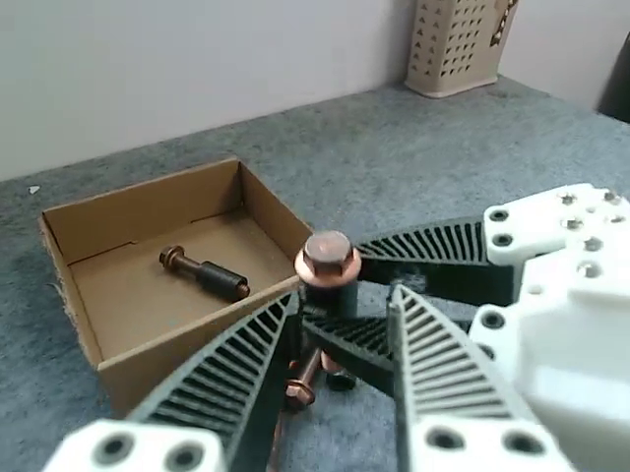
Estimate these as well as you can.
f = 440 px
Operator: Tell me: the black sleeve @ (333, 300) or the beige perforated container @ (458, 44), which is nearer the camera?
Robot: the black sleeve
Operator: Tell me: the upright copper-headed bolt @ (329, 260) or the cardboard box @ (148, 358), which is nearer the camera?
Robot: the upright copper-headed bolt
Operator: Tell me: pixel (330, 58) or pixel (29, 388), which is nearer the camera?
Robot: pixel (29, 388)
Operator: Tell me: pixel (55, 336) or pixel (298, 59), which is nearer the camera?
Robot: pixel (55, 336)
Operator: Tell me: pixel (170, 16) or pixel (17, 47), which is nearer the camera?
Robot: pixel (17, 47)
